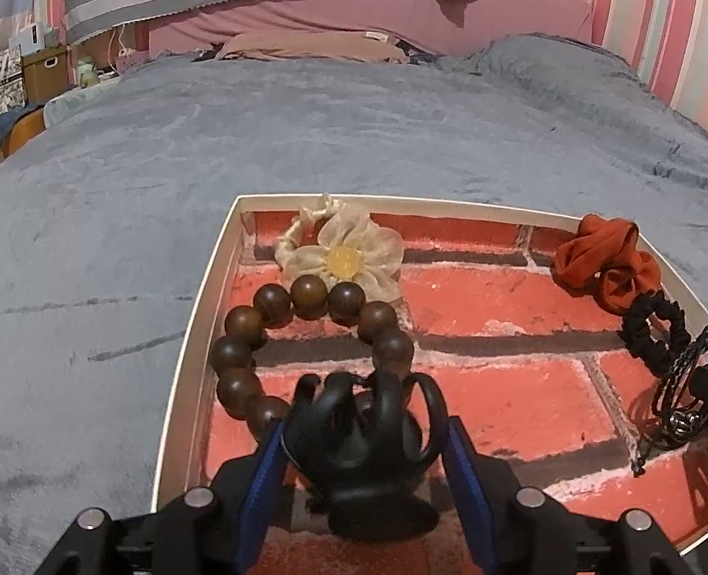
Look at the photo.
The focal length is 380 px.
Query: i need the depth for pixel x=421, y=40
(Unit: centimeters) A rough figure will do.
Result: Roughly 135 cm
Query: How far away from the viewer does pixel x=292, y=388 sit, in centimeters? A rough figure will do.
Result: Roughly 17 cm
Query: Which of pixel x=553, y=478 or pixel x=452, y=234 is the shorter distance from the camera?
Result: Pixel x=553, y=478
